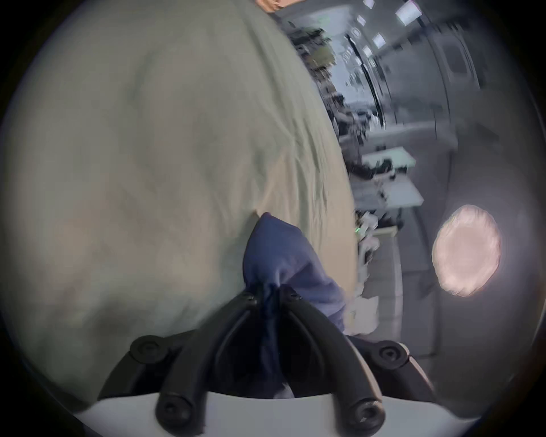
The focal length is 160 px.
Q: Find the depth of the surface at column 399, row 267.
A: It's about 98.2 centimetres away.
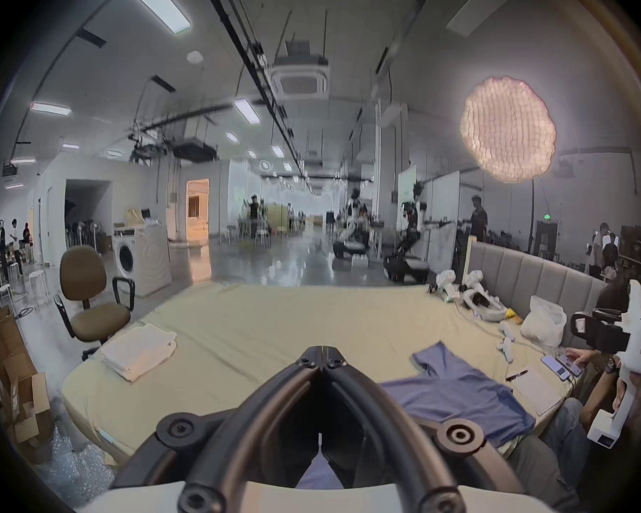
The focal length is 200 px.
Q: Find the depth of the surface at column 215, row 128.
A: It's about 584.9 centimetres away.
